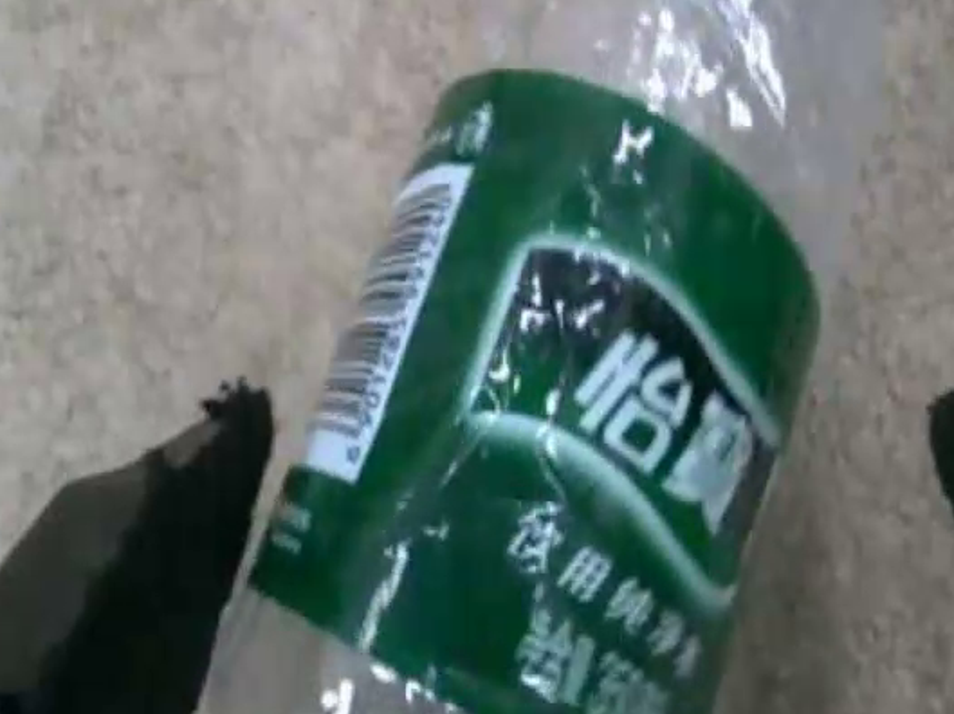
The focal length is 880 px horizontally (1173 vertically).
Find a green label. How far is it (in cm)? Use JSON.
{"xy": [520, 503], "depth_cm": 8.8}
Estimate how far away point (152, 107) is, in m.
0.161
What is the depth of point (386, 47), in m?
0.163
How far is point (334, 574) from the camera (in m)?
0.090
